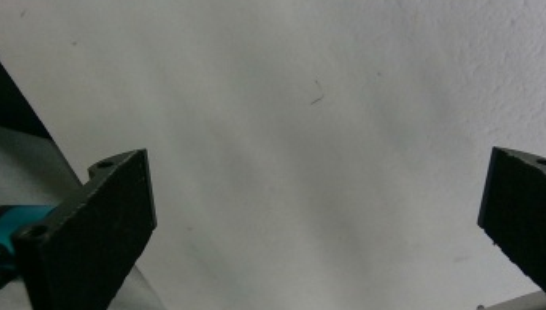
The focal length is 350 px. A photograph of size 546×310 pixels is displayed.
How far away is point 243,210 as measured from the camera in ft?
0.449

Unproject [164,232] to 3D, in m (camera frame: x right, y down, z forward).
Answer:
(-0.044, 0.032, 0.142)

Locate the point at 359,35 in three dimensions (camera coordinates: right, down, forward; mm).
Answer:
(30, -41, 116)

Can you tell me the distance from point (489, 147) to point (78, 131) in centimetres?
15.4

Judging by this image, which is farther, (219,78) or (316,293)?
(316,293)

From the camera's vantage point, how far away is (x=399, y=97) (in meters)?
0.121

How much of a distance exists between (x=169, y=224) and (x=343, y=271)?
7.3cm

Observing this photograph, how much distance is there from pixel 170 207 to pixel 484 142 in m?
0.121

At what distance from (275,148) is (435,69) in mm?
63

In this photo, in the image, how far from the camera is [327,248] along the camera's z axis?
0.139 m

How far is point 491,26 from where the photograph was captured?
0.112 meters

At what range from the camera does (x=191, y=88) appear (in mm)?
125

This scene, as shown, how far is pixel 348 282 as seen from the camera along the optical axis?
0.142 metres

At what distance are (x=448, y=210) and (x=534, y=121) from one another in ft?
0.141

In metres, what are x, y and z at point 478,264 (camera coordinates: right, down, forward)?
(0.082, 0.044, 0.136)

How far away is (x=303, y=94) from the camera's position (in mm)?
123

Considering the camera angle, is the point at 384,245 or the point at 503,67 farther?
the point at 384,245

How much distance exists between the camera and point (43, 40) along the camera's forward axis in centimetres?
12.5

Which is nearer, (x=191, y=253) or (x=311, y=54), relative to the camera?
(x=311, y=54)

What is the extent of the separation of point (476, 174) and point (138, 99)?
128 mm

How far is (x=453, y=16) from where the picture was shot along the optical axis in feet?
0.368
